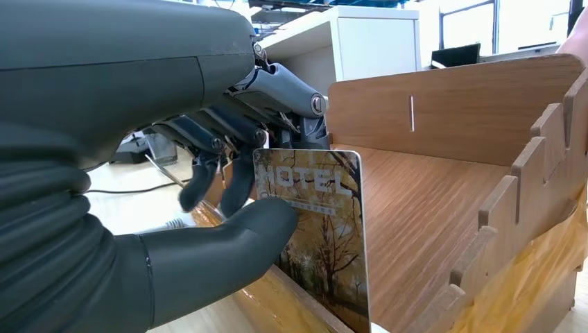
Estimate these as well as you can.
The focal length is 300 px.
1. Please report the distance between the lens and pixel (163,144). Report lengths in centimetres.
78.6 cm
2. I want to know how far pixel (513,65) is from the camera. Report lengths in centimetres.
17.9 cm
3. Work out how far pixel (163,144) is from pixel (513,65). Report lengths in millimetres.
770 mm
